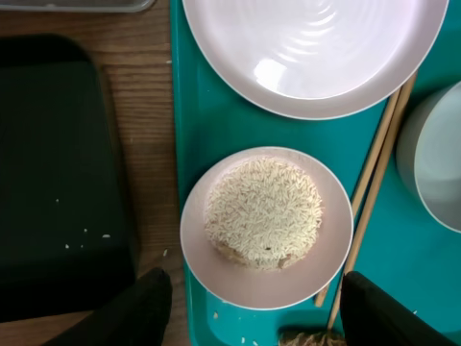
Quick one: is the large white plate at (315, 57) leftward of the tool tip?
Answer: no
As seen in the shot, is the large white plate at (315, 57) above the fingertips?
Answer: yes
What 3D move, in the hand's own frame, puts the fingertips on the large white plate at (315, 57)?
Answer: right: 4.4 cm, up: 4.8 cm and forward: 17.8 cm
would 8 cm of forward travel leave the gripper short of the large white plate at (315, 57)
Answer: yes
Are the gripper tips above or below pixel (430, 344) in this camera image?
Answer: above
